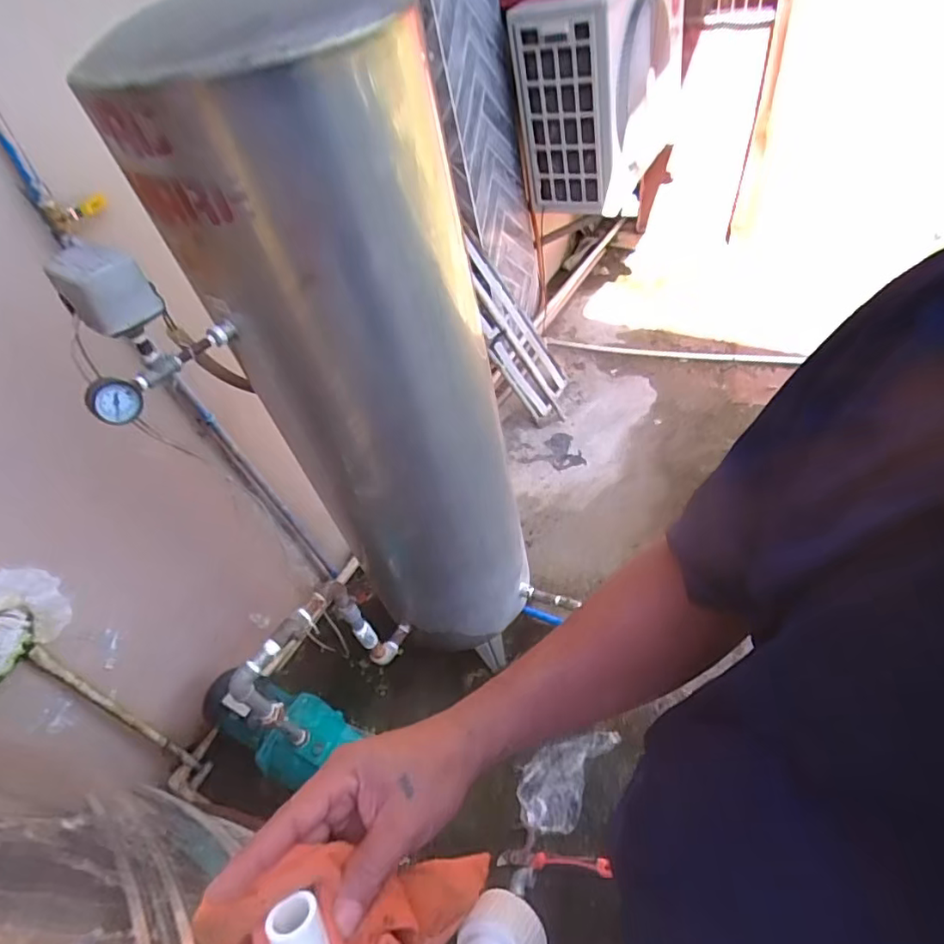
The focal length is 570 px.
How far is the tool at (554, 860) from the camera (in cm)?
118.8
